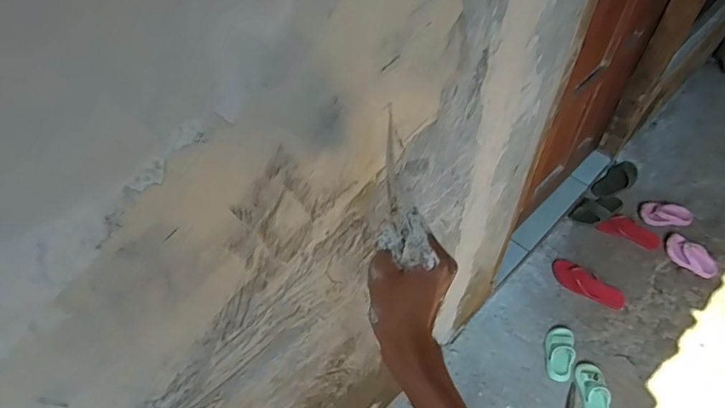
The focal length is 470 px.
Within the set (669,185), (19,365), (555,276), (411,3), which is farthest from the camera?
(669,185)

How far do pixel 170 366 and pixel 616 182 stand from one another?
1.850m

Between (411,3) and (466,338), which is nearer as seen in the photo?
(411,3)

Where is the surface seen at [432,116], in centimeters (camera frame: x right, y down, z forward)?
(8.4, -10.4, 55.9)

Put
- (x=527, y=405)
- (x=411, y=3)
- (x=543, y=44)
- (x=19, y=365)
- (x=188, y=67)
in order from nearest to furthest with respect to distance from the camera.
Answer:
(x=188, y=67) → (x=19, y=365) → (x=411, y=3) → (x=543, y=44) → (x=527, y=405)

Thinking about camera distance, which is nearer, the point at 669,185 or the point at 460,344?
the point at 460,344

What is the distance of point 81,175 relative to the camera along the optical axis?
10.97 inches

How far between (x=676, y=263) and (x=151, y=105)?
1.917m

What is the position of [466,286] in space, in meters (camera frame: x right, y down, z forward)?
(0.269, 0.213, 1.214)

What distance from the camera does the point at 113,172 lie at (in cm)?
29.5

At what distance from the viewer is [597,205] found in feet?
5.841

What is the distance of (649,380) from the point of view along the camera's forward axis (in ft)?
4.886

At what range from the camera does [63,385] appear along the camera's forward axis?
0.381m

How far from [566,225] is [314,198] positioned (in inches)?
59.29

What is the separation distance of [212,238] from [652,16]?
1.532 metres

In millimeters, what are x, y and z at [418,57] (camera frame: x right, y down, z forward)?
(56, -147, 467)

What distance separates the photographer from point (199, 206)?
0.371 m

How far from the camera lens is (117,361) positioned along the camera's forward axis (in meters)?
0.409

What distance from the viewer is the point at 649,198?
1.800m

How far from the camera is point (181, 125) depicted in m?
0.314

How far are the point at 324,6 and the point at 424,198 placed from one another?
391 millimetres

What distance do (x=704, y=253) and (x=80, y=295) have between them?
1.986m

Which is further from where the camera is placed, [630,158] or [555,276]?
[630,158]
